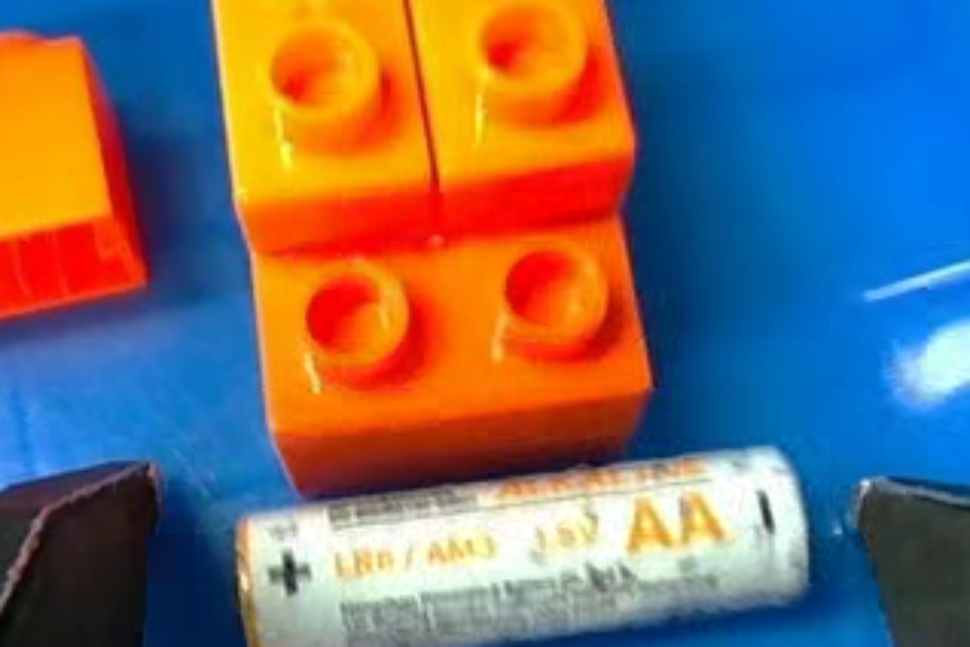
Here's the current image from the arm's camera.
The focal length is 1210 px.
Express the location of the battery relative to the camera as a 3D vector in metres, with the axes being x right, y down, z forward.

(0.002, 0.007, 0.098)

